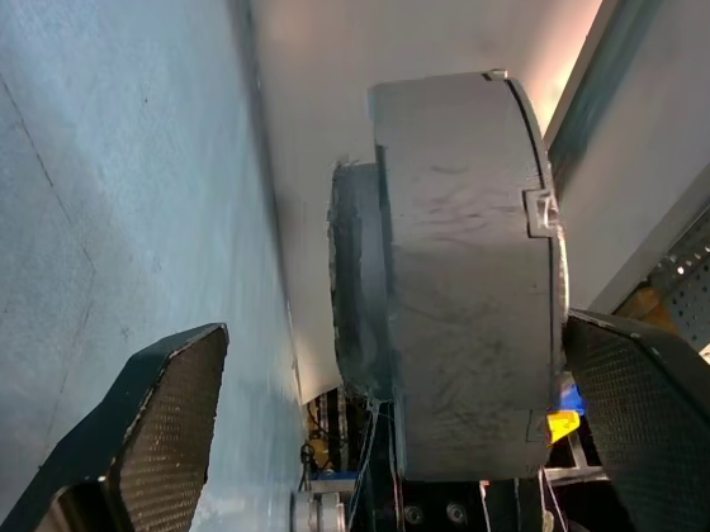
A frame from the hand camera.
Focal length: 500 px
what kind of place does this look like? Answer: it looks like a workshop or lab area with pale panels, wires and metal hardware around.
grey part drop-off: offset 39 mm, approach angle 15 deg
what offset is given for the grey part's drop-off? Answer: 39 mm
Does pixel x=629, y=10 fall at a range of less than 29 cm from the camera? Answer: No.
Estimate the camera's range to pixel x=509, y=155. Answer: Around 9.4 cm.
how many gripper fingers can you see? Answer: two
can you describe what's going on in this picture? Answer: two dark gripper fingers with textured inner pads reach in from the lower corners, on either side of a big grey part with a curved edge. there's a pale bluish flat surface on the left and a light wall or panel behind. wires, some metal bits and small patches of yellow and blue show near the bottom.
